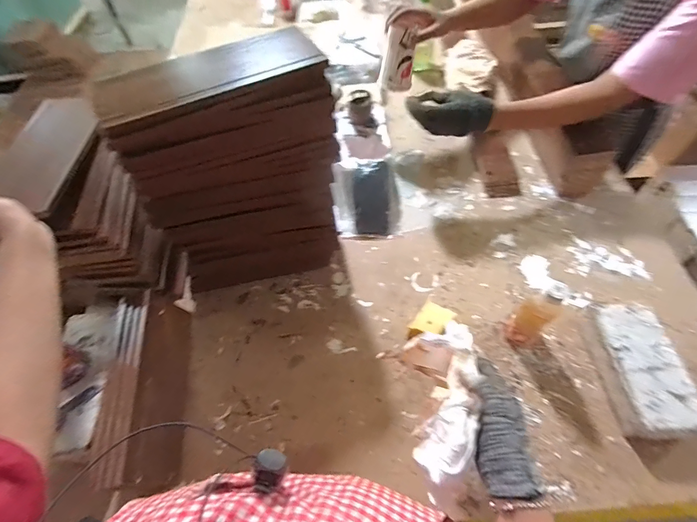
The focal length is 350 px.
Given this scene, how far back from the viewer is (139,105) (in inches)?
18.15

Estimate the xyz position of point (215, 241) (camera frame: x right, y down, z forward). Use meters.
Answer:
(-0.257, -0.037, 0.675)

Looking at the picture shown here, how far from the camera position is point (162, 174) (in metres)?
0.492

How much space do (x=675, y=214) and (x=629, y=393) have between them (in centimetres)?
139.0

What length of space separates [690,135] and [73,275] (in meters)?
2.436

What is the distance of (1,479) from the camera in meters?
0.281

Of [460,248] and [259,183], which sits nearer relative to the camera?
[259,183]

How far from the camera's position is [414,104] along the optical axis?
71.0cm

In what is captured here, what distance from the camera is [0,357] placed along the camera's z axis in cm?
36.1

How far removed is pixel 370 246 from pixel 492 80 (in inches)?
27.77

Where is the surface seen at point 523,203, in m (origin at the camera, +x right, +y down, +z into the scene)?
(0.411, -0.136, 0.822)

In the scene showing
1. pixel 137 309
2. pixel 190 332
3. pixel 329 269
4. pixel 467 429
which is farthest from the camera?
pixel 329 269

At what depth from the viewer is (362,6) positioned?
145.0 centimetres

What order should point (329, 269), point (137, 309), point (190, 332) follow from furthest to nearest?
point (329, 269), point (190, 332), point (137, 309)

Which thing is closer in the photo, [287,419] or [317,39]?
[287,419]

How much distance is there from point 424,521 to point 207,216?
0.528 meters

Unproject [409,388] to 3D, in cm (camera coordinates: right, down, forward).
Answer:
(10.8, 22.8, 62.4)

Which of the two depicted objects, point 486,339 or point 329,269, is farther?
point 329,269

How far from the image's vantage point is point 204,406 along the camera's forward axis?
2.043 ft

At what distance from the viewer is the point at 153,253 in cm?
67.2

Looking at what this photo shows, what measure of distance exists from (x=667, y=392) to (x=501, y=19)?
864 mm

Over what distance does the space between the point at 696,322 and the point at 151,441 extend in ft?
3.105

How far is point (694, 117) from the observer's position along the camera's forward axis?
1621 mm
